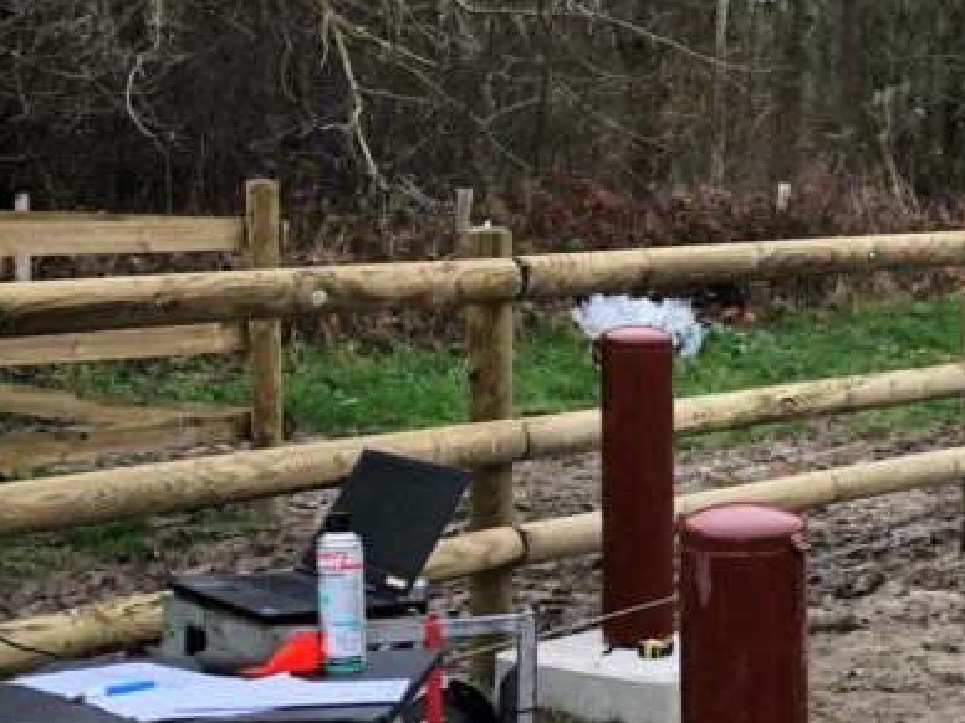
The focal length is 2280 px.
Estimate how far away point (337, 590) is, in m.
3.809
